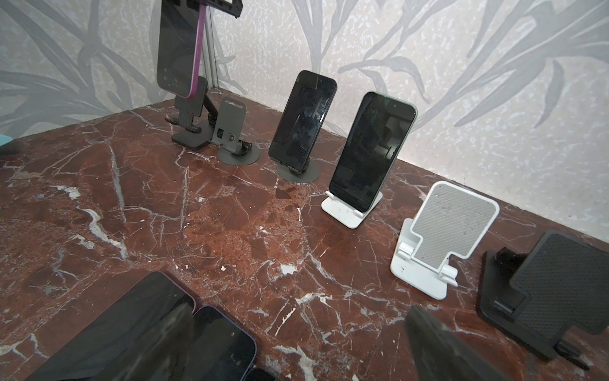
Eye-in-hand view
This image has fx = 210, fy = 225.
(1) please estimate depth for the black stand at (189, 112)
Solution: Approximately 415 mm.
(2) Find the depth of the phone at (176, 50).
Solution: Approximately 253 mm.
(3) From where the camera is, is pixel (371, 128) the more distant one compared to pixel (486, 218)?
Solution: Yes.
(4) Looking at this photo, would you say pixel (131, 359) is nearer to the camera than pixel (178, 194)?
Solution: Yes.
(5) Please compare pixel (87, 163) and pixel (531, 321) and say which is nearer to the camera.
Solution: Pixel (531, 321).
